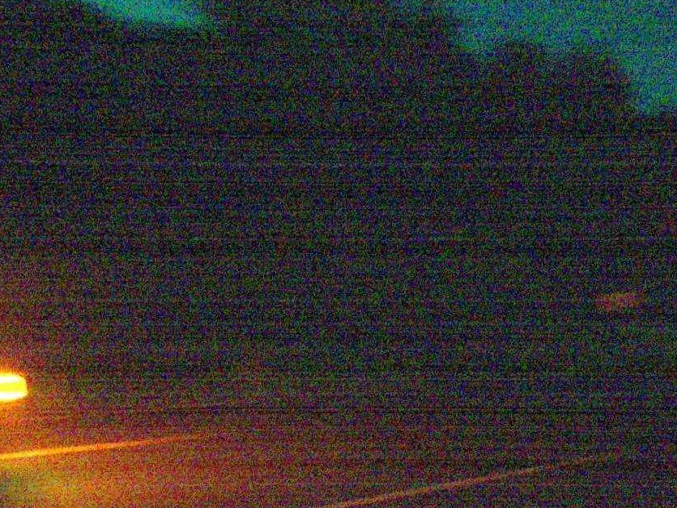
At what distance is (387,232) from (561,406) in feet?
50.4

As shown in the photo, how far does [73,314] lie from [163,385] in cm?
375

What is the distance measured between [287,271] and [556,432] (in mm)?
14399

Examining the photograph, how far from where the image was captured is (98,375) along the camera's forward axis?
45.3ft

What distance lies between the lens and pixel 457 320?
21679 millimetres

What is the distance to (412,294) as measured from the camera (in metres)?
25.4

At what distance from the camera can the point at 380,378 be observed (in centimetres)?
1678

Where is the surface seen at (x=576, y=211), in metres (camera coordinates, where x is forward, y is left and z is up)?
(32.84, -9.76, 1.68)

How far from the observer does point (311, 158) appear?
28.1 metres

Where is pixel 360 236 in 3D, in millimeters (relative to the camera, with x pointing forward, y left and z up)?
(26350, -748, 536)

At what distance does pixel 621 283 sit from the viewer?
33187mm

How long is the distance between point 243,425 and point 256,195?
15.7 meters

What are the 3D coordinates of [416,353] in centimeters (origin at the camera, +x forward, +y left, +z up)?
(1898, -184, -227)

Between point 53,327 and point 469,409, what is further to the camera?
point 53,327

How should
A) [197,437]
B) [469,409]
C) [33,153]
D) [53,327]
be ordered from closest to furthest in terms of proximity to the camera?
1. [197,437]
2. [469,409]
3. [53,327]
4. [33,153]

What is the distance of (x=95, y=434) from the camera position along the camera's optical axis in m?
9.92

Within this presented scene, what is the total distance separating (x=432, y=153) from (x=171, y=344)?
16.8m

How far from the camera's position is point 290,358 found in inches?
677

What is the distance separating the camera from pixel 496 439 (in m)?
9.42

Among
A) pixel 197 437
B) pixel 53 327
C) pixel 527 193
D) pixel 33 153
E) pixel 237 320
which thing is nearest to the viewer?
pixel 197 437

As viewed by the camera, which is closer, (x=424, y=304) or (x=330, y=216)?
(x=424, y=304)

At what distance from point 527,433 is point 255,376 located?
22.2 feet

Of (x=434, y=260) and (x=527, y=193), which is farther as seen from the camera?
(x=527, y=193)
